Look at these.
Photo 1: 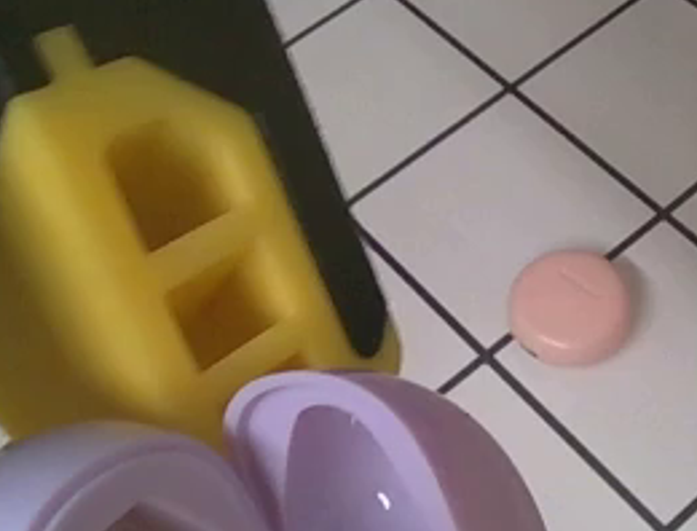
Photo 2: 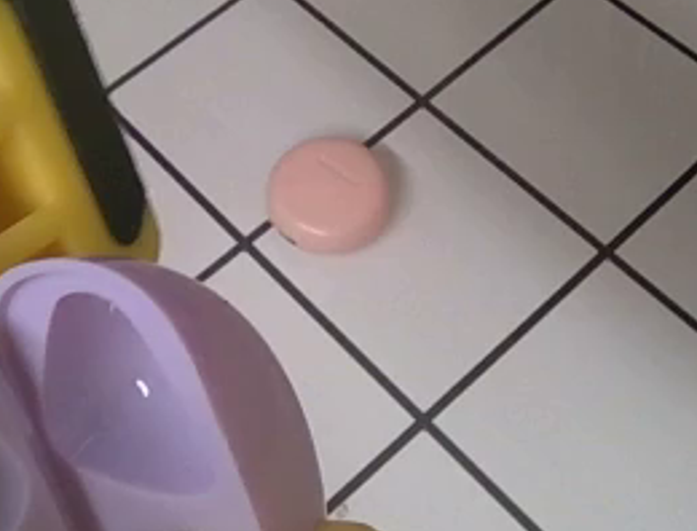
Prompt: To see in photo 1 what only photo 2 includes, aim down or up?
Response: Down

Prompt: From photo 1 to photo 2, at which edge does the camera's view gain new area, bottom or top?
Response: Bottom

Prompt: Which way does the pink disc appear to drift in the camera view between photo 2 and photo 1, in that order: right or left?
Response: Right

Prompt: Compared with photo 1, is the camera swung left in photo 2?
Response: No

